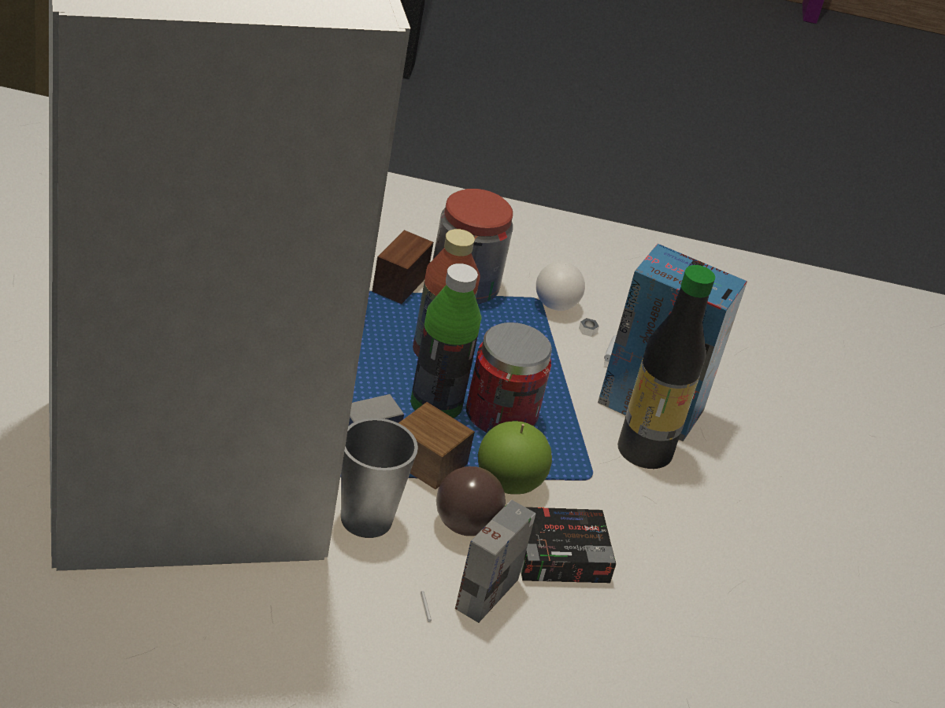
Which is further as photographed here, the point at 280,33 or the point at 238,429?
the point at 238,429

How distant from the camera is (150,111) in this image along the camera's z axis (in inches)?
45.29

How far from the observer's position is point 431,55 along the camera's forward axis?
156.82 inches

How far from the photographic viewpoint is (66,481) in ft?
4.47

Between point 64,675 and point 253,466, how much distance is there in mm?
235

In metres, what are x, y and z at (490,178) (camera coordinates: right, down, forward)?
(0.040, -0.393, 3.585)

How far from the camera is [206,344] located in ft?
4.26

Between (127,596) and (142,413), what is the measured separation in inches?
7.54

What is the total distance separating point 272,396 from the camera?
1349mm

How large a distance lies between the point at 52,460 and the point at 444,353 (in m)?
0.43

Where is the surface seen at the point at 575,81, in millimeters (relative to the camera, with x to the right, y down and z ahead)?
(256, -680, 4001)

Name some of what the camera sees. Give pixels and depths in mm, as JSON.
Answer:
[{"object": "cup", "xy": [372, 485], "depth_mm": 1472}, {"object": "nut", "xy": [588, 327], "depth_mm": 1826}]

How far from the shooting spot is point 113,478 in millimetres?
1370

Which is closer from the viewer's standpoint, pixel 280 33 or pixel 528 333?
pixel 280 33

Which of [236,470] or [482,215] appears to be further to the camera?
[482,215]

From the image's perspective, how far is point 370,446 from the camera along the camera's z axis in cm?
152.4

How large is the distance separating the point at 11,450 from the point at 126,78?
21.15 inches

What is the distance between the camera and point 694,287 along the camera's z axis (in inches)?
60.76
